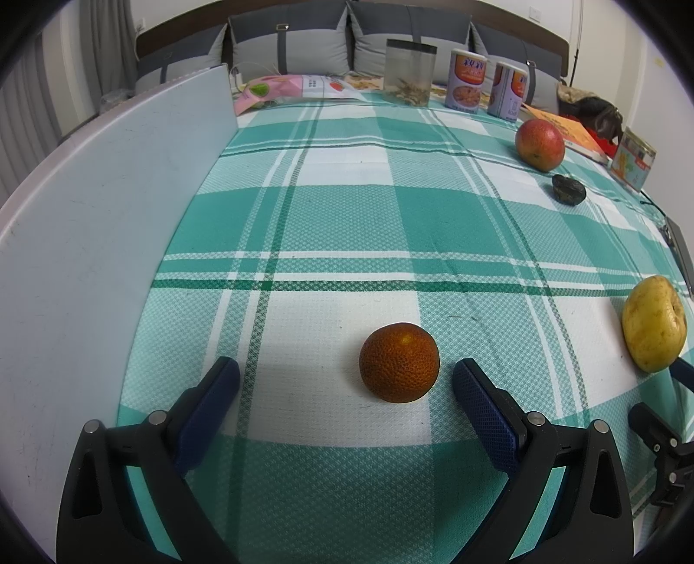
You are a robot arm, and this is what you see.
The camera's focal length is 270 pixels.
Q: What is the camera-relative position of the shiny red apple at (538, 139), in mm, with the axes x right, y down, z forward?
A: (220, -166, 208)
